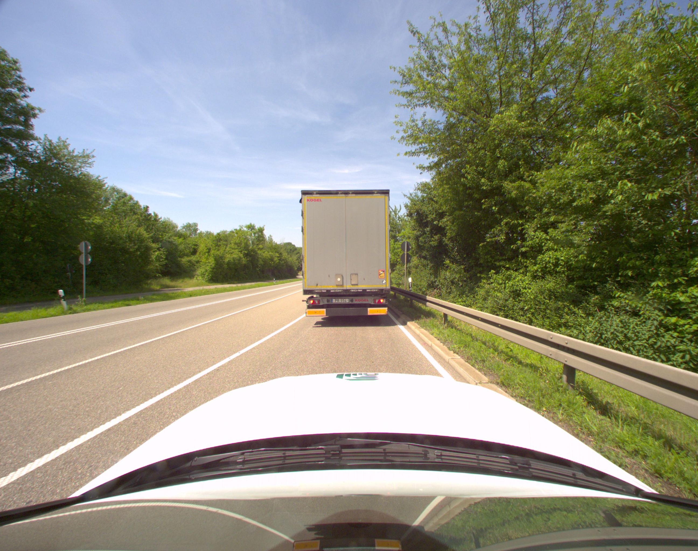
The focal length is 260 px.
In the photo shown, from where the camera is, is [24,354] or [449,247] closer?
[24,354]

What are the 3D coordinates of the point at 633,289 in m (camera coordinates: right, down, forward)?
(5.00, 0.27, 4.67)

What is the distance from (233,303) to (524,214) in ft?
45.5

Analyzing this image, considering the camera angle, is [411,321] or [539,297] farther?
[411,321]

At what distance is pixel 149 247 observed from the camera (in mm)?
26321

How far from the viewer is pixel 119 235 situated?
81.5 feet

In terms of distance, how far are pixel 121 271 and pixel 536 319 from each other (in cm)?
3166

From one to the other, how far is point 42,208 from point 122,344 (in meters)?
17.7

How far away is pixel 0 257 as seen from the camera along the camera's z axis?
1516cm

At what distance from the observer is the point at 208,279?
39463 millimetres

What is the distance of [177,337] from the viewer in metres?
6.41

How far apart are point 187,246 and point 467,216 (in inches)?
2760

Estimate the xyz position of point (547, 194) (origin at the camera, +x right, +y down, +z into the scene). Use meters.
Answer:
(3.75, -1.51, 5.04)

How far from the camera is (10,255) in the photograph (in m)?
16.0

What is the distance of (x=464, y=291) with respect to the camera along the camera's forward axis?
37.2 feet

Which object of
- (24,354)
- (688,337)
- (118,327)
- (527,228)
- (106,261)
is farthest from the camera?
(106,261)

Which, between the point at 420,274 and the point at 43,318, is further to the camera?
the point at 420,274

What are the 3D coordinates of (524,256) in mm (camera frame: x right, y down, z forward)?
(5652, -569, 8649)

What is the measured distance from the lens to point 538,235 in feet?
24.0

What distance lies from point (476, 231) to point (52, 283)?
89.7 feet

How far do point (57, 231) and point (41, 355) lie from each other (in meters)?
20.5

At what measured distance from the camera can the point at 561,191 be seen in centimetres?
519

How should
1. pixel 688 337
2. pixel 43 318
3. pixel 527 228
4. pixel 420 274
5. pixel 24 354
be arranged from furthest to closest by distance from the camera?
pixel 420 274 > pixel 43 318 > pixel 527 228 > pixel 24 354 > pixel 688 337
